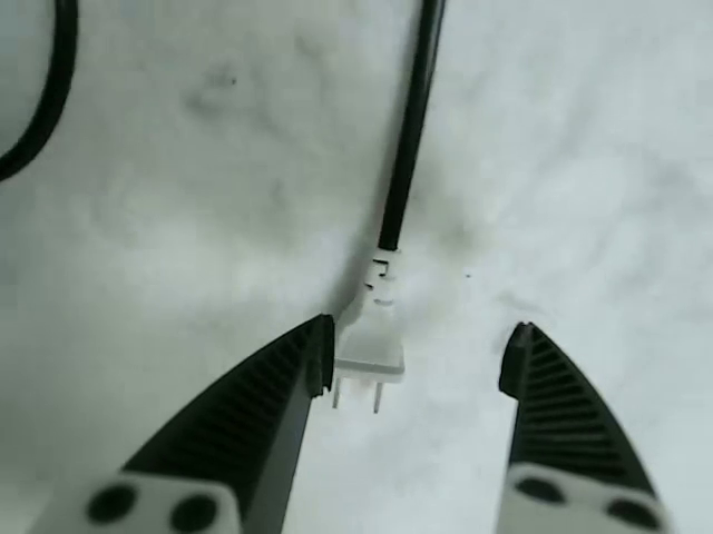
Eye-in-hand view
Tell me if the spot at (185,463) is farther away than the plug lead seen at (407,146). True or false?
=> False.
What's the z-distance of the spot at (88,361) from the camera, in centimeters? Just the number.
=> 15.5
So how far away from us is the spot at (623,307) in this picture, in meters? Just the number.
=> 0.145
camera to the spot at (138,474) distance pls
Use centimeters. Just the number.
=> 7.8
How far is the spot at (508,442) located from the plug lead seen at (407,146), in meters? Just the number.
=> 0.102
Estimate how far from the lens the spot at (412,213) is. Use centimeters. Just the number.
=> 13.5
